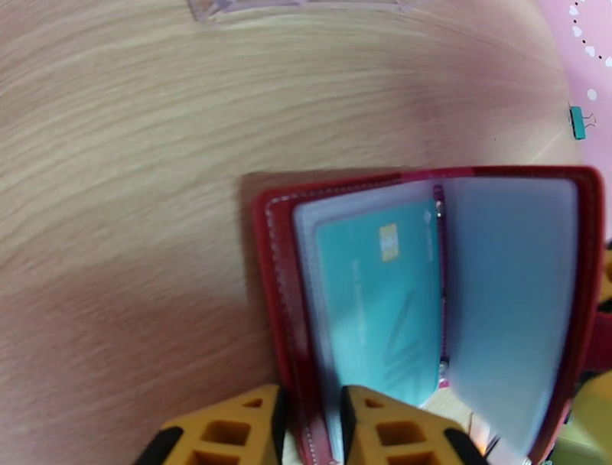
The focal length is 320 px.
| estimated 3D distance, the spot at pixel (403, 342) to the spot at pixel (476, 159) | 10 centimetres |
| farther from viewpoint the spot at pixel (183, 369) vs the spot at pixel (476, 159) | the spot at pixel (476, 159) |
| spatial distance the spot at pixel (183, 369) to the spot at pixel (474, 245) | 10 centimetres |
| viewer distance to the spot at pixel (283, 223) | 8 centimetres |
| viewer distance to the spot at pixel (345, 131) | 10 centimetres |
